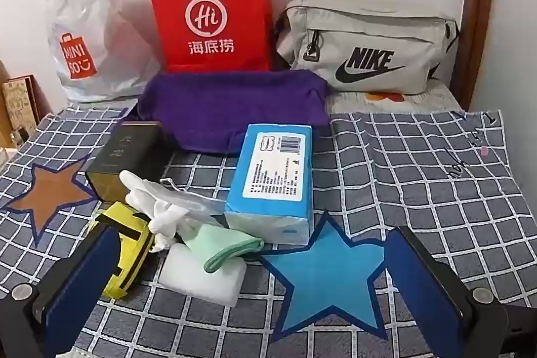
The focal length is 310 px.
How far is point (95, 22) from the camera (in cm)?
52.1
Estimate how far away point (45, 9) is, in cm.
51.0
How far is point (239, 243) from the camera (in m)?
0.292
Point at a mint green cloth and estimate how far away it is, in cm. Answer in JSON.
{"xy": [211, 243], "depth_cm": 28.8}
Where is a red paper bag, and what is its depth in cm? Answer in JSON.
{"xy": [211, 1], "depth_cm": 55.5}
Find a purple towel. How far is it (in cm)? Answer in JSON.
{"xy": [205, 111], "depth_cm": 56.8}
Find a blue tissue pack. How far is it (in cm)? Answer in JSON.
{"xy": [270, 204], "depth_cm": 32.1}
